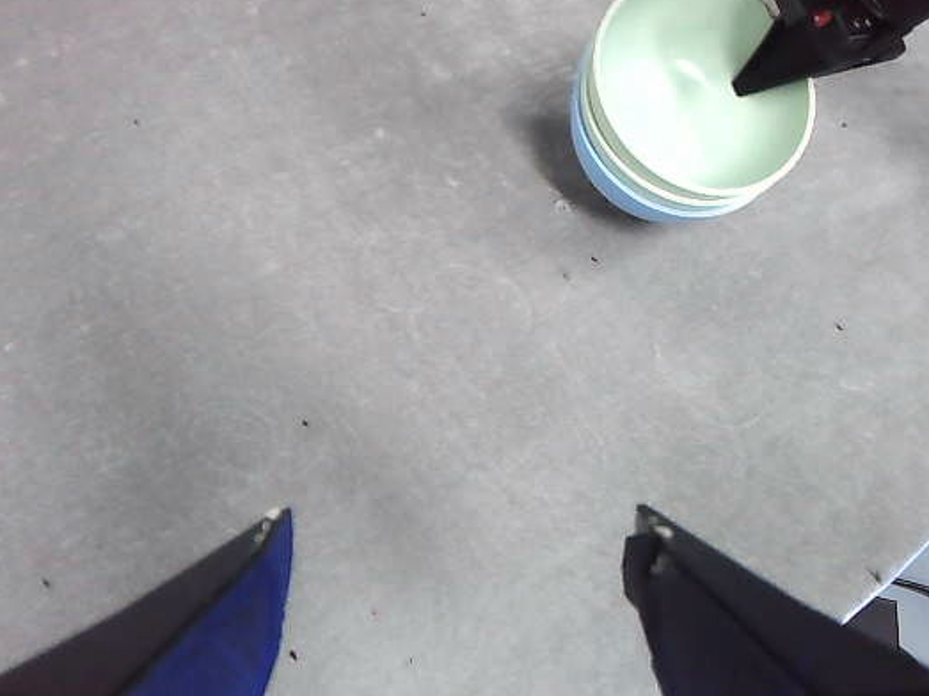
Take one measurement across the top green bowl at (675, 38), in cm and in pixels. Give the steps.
Actual size ≈ 13.8 cm
Opposite edges: (600, 24), (806, 143)
Size in pixels = √((806 − 600)² + (143 − 24)²) = 238 px
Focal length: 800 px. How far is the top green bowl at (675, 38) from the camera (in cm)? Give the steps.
Depth = focal length × actual size ÷ size in pixels = 800 × 13.8 ÷ 238 = 46.4 cm
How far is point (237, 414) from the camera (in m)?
0.443
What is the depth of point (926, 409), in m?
0.513
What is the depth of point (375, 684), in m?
0.392
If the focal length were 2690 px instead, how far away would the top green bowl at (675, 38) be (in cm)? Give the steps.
Depth = focal length × actual size ÷ size in pixels = 2690 × 13.8 ÷ 238 = 156.0 cm
